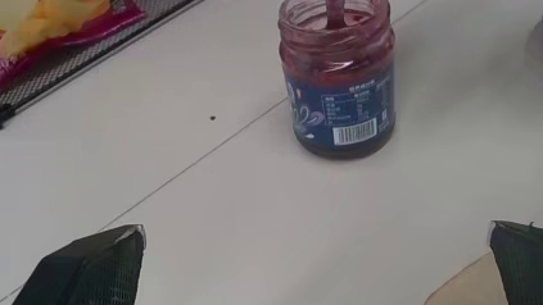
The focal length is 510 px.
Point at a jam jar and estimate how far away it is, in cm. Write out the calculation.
Position in the image: (338, 71)
Edge pixels: (283, 71), (392, 66)
Size in the image = √((392 − 283)² + (71 − 66)²) = 109 px
Actual size ≈ 5.4 cm
Distance = focal length × actual size / size in the image = 510 × 5.4 / 109 = 25.3 cm
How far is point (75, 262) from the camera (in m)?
0.076
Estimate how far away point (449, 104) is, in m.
0.301
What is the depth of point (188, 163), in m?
0.308
